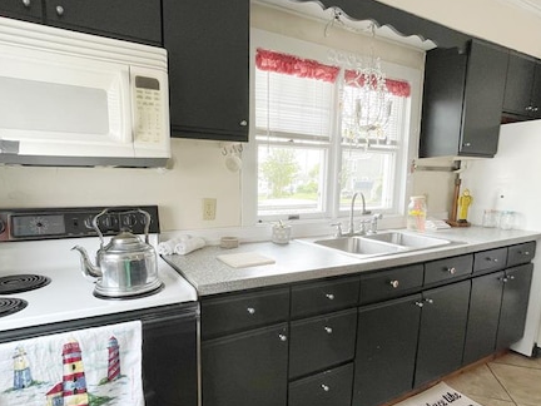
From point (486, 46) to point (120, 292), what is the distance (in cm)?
287

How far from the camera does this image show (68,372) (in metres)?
0.86

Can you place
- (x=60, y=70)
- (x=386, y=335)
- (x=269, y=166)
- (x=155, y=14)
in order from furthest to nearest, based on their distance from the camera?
(x=269, y=166)
(x=386, y=335)
(x=155, y=14)
(x=60, y=70)

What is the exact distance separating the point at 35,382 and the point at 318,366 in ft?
3.74

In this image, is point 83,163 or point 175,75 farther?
point 175,75

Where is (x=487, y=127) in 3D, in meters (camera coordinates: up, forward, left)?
(0.54, 2.68, -1.61)

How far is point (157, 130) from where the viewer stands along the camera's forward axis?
129 centimetres

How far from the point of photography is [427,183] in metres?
2.92

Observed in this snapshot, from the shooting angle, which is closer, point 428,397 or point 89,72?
point 89,72

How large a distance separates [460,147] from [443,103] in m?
0.36

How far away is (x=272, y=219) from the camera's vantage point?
215 cm

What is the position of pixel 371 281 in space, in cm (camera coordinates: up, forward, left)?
(-40, 163, -49)

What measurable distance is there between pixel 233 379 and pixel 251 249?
70 centimetres

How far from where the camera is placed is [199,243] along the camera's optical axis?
68.0 inches

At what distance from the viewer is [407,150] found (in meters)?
2.76

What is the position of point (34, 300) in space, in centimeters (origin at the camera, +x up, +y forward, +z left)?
(-32, 99, 77)

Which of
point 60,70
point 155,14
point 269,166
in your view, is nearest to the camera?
point 60,70

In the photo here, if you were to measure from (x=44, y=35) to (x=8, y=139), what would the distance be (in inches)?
14.4

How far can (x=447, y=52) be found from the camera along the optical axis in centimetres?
263

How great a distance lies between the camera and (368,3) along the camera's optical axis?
1.96 metres

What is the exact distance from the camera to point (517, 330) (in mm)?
2533

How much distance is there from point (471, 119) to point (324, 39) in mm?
1220

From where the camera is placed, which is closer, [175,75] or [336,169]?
[175,75]
